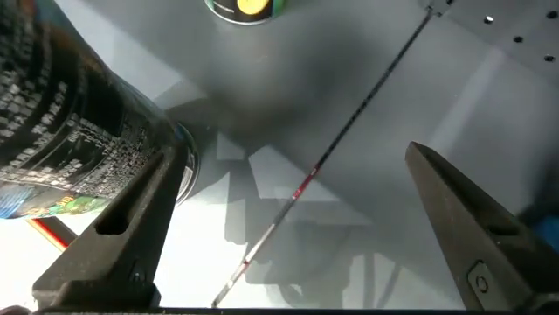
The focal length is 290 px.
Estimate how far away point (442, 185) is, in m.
0.093
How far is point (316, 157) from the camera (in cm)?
20.8
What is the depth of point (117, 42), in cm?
23.1
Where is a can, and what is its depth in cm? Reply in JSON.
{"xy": [245, 12], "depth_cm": 23.1}
